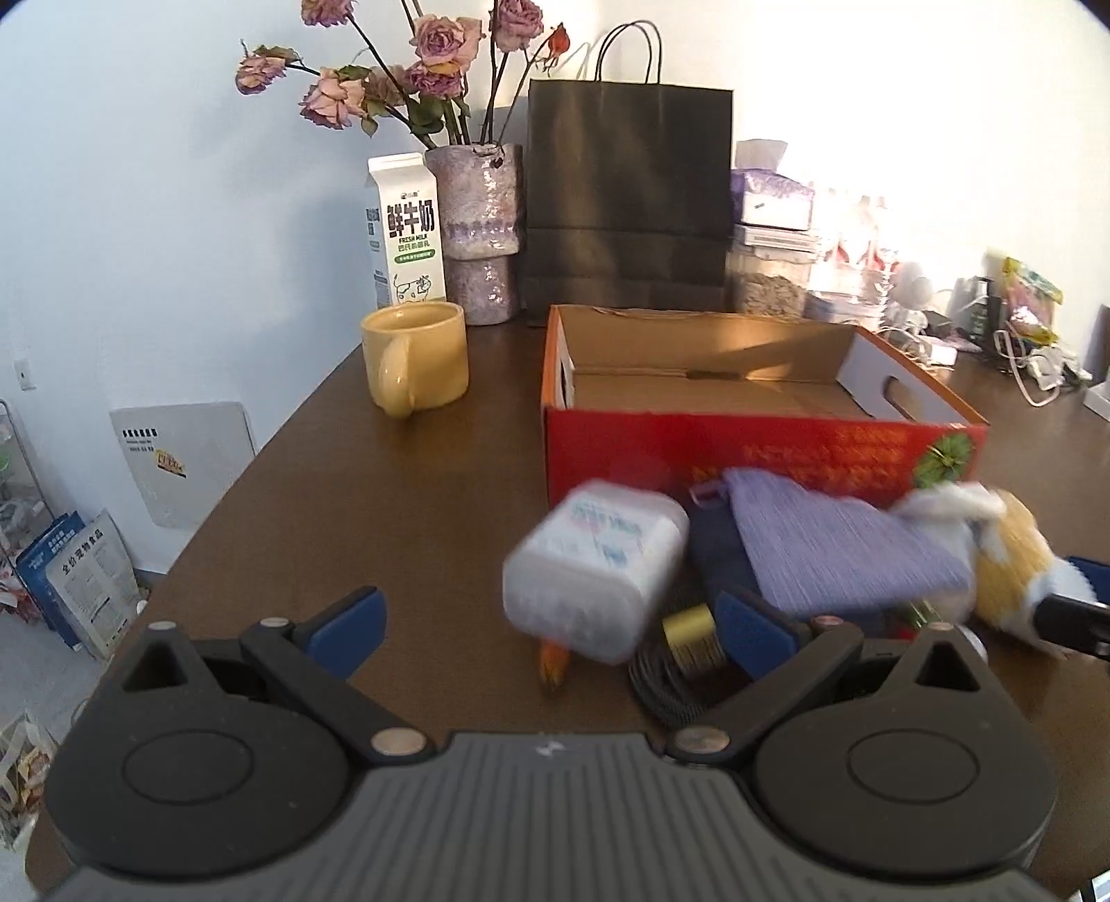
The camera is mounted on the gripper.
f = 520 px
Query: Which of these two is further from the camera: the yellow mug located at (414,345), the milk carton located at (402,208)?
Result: The milk carton.
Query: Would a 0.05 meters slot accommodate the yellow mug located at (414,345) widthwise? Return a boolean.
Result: False
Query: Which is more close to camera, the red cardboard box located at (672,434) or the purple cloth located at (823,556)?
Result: The purple cloth.
